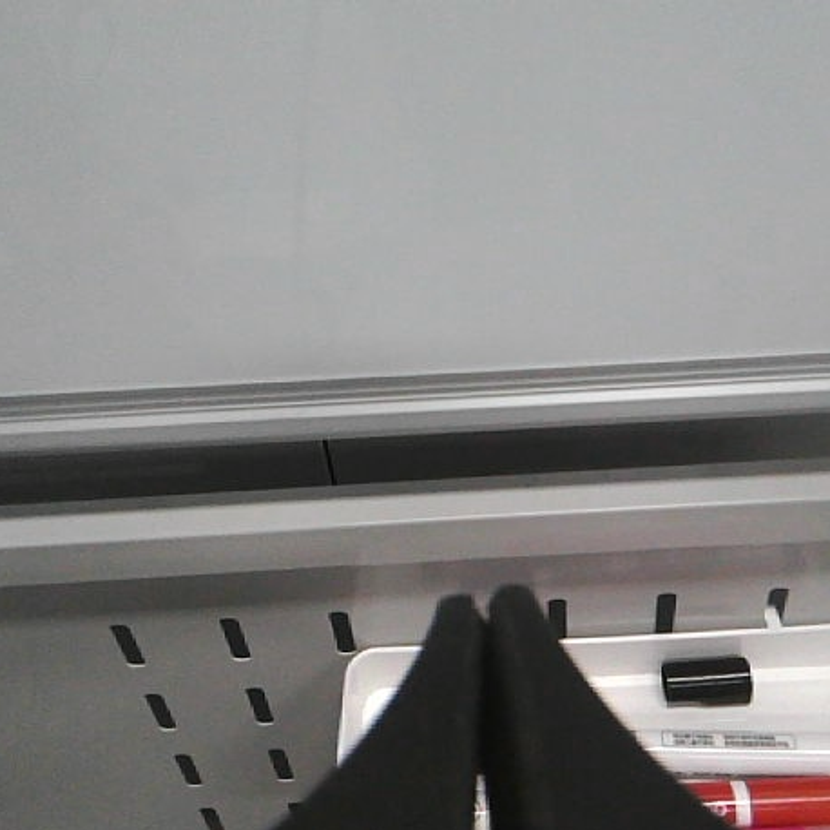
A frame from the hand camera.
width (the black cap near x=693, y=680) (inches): 0.7
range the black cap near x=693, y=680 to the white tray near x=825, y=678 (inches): 1.9
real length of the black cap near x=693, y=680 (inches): 1.3
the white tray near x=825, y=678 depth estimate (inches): 12.8
